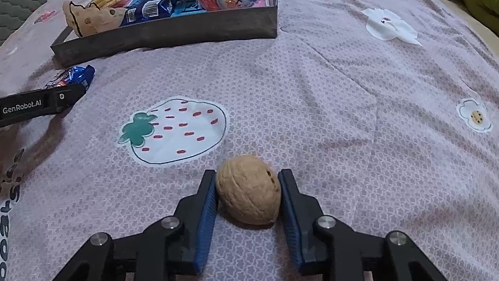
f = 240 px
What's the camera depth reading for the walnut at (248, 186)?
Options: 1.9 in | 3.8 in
3.8 in
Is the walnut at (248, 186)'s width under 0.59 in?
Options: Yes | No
No
